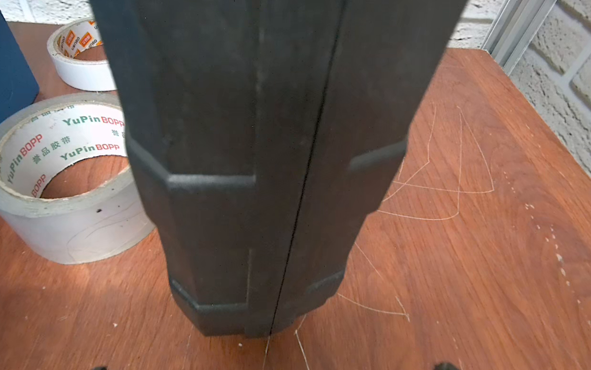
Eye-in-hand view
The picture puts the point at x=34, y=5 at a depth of 36 centimetres.
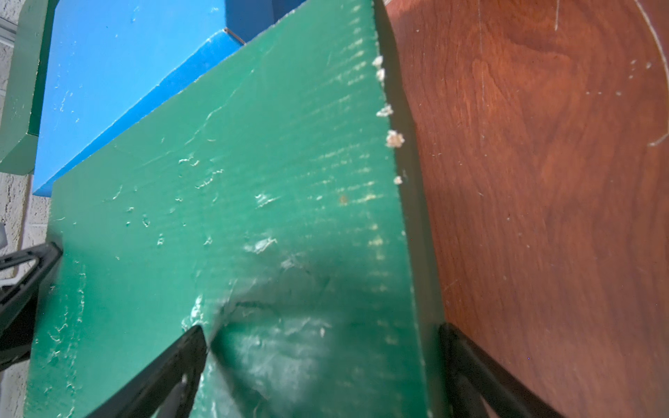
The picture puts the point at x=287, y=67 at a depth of 9 centimetres.
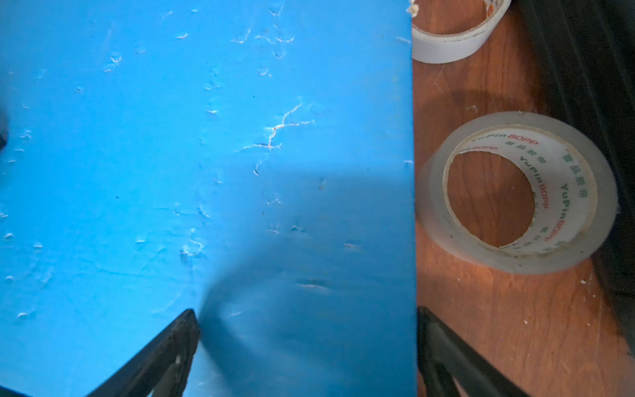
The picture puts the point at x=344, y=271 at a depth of 10 centimetres.
